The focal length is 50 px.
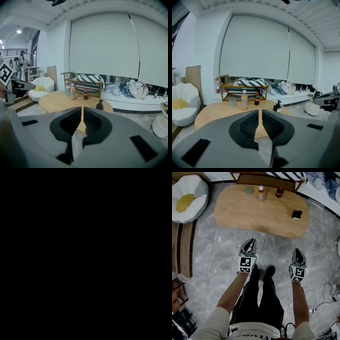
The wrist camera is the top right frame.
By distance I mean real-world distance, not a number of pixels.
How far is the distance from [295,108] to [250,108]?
1.422 metres

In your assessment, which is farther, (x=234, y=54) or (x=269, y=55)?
(x=269, y=55)

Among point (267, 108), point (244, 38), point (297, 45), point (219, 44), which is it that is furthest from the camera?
point (297, 45)

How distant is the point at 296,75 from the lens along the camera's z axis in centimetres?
130.7

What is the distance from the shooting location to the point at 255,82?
657 mm

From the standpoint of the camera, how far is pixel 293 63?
47.86 inches

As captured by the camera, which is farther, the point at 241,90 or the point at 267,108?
the point at 241,90

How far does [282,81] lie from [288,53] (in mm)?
823

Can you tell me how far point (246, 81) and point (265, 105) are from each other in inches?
15.87

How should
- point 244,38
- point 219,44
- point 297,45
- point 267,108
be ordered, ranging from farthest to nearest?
point 297,45 → point 244,38 → point 219,44 → point 267,108

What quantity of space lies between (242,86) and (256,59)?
72.5 centimetres

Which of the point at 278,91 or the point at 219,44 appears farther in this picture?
the point at 278,91

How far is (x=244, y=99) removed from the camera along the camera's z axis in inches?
19.36

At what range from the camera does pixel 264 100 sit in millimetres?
774

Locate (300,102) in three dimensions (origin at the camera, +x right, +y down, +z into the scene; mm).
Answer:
(1525, 636, 1347)

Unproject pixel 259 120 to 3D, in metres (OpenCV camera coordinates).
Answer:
(0.028, 0.313, 0.390)

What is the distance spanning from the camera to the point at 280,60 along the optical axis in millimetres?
1151

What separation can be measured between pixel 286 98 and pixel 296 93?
0.420 metres

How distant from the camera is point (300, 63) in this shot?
125.6 cm

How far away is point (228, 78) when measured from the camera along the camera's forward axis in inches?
47.85

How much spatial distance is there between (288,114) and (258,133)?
371 mm

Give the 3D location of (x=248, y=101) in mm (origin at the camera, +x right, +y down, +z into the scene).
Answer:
(-109, 243, 716)

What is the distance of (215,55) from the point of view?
0.810m
